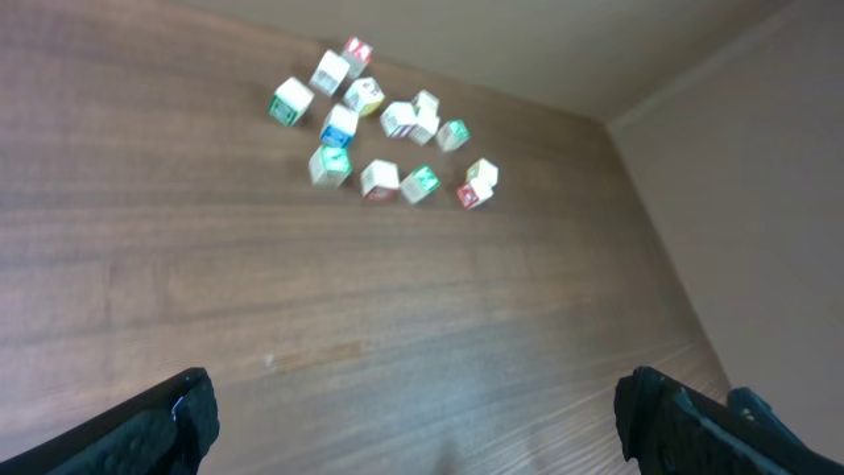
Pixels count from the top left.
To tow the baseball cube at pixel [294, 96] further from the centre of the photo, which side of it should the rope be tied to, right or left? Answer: left
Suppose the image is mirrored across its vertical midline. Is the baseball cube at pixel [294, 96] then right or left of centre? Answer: right
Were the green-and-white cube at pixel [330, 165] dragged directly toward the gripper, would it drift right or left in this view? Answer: right
